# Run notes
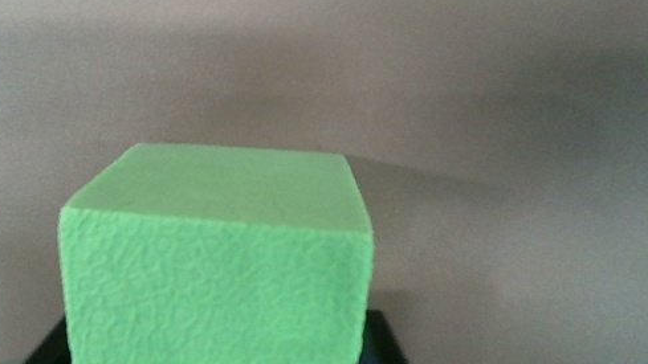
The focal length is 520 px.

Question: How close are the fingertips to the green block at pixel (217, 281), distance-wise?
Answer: Estimated at 7.4 centimetres.

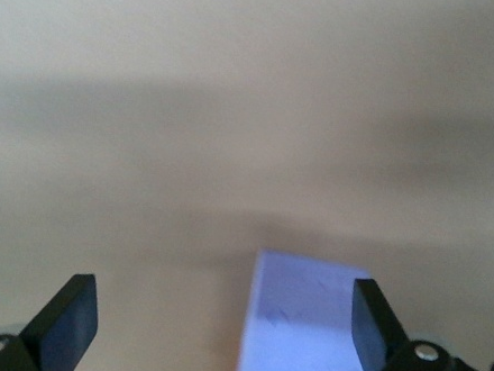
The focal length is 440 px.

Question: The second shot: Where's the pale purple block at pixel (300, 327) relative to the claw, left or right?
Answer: Should be right.

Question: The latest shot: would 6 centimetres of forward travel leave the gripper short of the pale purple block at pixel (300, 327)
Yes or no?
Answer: no

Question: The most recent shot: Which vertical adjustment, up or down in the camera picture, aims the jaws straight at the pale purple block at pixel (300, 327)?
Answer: Down.

